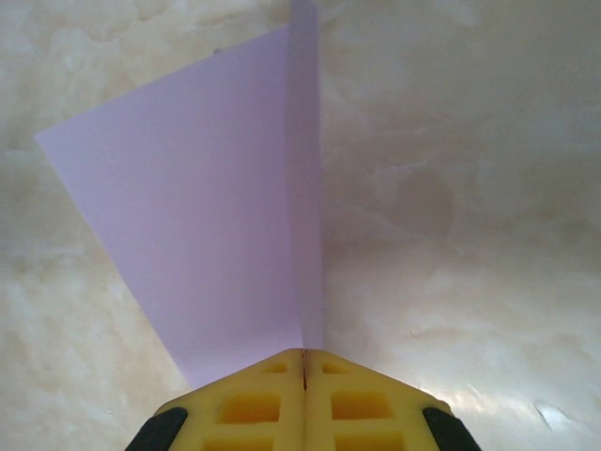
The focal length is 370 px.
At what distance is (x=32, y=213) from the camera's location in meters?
0.232

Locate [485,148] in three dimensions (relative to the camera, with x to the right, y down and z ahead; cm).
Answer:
(6.7, -2.9, 13.2)

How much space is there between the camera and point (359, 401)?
0.235ft

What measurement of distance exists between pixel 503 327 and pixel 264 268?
0.100 m

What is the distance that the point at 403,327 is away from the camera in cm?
15.0

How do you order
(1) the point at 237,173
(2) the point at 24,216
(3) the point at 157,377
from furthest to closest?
(2) the point at 24,216, (3) the point at 157,377, (1) the point at 237,173

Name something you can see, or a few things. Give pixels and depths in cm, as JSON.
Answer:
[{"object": "folded paper", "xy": [207, 216], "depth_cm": 17.8}]

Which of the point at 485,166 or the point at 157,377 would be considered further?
the point at 157,377

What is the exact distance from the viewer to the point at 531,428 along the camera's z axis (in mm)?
135

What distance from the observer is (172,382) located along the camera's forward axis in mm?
200

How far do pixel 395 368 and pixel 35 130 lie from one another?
0.801 ft

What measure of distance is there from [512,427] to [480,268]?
6.1cm

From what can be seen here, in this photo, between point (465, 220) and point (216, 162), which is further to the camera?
point (216, 162)

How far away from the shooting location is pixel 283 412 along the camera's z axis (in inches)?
2.49

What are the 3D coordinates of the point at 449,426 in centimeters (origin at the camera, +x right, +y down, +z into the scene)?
(2.4, 3.2, 5.9)

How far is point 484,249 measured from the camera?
135 millimetres

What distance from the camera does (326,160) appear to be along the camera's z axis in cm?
15.5

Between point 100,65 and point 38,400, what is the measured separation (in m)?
0.221
